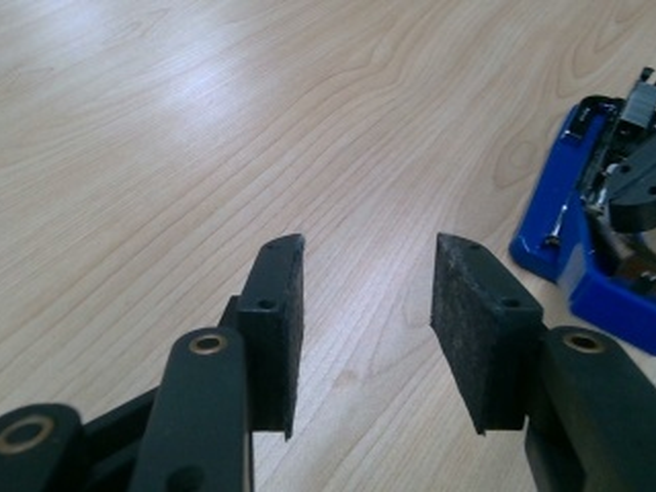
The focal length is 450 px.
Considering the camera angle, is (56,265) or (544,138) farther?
(544,138)

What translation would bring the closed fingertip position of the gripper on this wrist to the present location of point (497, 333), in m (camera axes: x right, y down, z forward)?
(0.018, 0.012, -0.041)

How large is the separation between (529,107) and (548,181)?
0.075 m

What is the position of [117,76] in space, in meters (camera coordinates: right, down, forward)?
(-0.137, -0.110, 0.287)

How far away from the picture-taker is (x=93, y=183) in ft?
0.771

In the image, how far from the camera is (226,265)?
209 millimetres

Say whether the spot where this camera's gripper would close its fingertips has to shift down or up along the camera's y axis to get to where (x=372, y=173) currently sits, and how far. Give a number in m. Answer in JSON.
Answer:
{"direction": "up", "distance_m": 0.042}

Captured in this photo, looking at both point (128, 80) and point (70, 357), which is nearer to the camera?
point (70, 357)

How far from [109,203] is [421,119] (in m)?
0.183

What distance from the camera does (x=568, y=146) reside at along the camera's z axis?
0.246 m

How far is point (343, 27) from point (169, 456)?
33.4cm

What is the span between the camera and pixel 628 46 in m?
0.321

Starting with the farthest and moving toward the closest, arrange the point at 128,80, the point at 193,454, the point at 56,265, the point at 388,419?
the point at 128,80 > the point at 56,265 > the point at 388,419 > the point at 193,454

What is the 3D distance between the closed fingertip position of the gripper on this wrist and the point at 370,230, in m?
0.112

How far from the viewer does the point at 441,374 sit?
0.182 metres

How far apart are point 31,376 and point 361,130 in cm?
20.4

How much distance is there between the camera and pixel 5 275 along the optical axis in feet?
0.664

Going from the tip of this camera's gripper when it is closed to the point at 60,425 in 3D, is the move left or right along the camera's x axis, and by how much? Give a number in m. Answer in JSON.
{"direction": "left", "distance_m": 0.043}

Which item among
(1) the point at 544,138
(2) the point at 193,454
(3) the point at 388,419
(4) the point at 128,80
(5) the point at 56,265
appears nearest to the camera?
(2) the point at 193,454

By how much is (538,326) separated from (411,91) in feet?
0.802

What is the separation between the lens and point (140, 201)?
22.9 cm

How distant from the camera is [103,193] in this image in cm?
23.1

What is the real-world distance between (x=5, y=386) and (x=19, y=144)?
0.144 metres

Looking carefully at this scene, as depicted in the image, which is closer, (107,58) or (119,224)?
(119,224)

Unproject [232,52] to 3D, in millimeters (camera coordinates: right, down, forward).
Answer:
(-66, -133, 305)

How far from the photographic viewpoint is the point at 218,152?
0.251m

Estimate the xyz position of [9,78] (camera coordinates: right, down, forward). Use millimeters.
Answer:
(-206, -108, 283)
